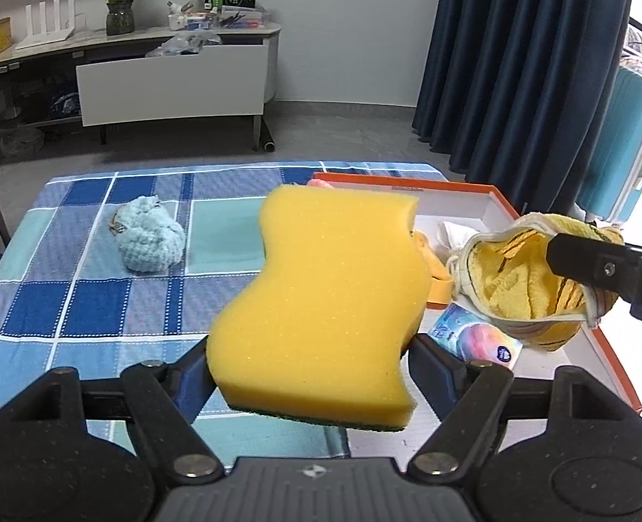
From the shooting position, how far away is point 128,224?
0.32m

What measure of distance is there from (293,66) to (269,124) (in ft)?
0.85

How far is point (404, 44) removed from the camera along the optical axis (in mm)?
1503

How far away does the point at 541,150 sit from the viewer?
3.362ft

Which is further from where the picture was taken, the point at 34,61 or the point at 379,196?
the point at 34,61

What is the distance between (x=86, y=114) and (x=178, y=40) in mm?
347

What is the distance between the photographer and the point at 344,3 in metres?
1.35

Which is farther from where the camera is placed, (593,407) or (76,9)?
(76,9)

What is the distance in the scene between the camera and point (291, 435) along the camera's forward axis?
0.812ft

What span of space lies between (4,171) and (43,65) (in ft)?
1.34

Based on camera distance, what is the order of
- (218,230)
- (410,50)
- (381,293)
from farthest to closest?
1. (410,50)
2. (218,230)
3. (381,293)

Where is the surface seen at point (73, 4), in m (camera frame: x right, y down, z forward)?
(-0.879, -0.904, 1.046)

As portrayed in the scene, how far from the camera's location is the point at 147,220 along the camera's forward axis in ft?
1.07

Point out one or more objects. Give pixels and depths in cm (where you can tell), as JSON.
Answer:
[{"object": "box", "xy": [484, 196], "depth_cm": 45.5}, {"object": "blue checked tablecloth", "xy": [89, 292], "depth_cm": 31.4}, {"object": "small printed packet", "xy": [478, 334]}, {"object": "big yellow sponge", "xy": [325, 298], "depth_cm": 13.0}]

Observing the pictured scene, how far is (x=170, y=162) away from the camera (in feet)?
4.08

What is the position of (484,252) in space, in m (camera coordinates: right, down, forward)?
(0.087, -0.004, 0.206)

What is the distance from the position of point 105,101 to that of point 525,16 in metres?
1.25

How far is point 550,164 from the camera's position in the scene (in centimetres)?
96.8
